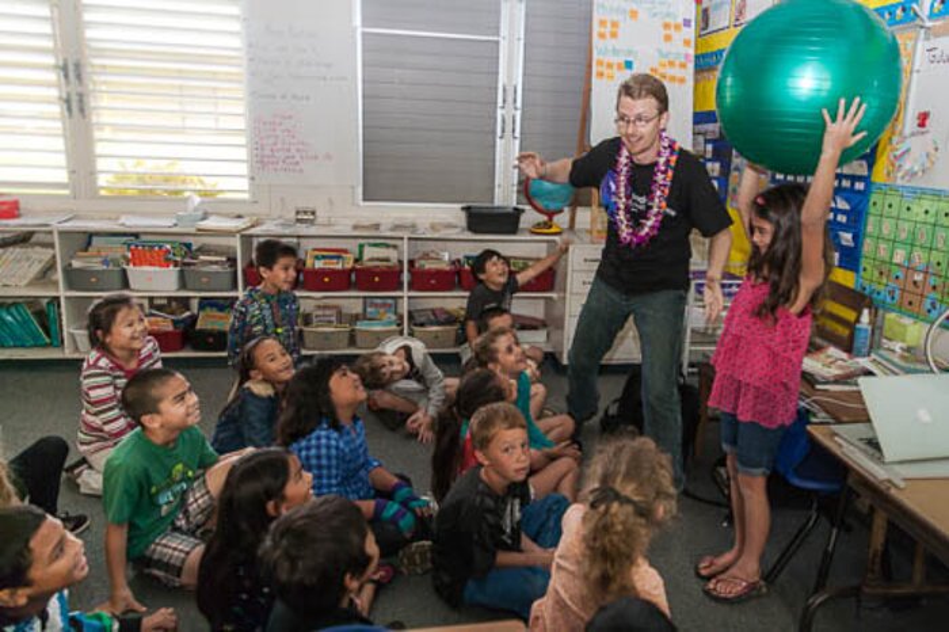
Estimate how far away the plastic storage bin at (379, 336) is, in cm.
428.9
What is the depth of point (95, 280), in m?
4.02
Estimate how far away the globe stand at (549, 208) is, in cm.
422.7
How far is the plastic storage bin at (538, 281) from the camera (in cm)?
435.5
